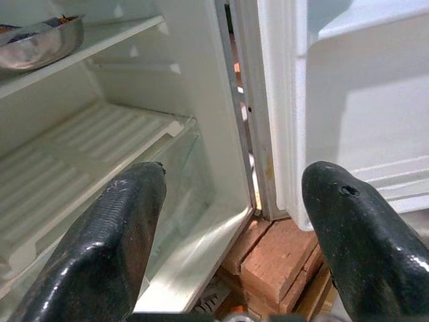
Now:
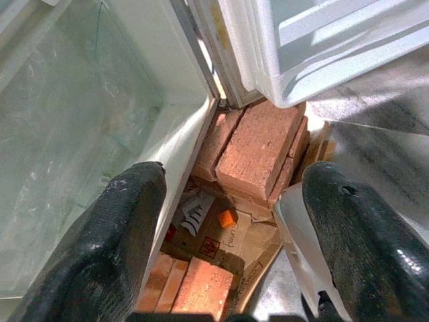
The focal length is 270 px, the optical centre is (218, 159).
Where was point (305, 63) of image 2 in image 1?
hidden
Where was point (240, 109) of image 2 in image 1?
[270, 221]
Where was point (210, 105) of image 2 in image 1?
[248, 212]
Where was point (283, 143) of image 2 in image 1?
[300, 257]
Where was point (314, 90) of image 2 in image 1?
hidden
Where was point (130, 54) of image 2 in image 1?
[201, 164]
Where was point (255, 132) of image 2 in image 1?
[279, 242]
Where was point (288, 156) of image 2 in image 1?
[303, 269]
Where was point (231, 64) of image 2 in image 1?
[271, 189]
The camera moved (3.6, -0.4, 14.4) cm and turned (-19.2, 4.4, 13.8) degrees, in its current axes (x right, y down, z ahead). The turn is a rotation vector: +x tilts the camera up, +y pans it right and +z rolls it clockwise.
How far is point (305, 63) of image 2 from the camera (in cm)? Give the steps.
Same point in image 1: hidden, so can't triangulate
Depth ≈ 32.1 cm
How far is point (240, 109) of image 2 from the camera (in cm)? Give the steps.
Same point in image 1: (270, 221)
Lens distortion: small
Corrected for the turn = (270, 221) rotated by (19.2, -4.4, -13.8) degrees = (250, 119)
Parallax in x = 250 - 240 = 10 px
Pixels from centre = 250 - 218 = 32 px
Depth = (focal length × move right - pixels from centre × move ahead) / parallax = (270 × 3.6 - 32 × 14.4) / 10 = (972 - 460.8) / 10 = 511.2 / 10 = 51.1 cm
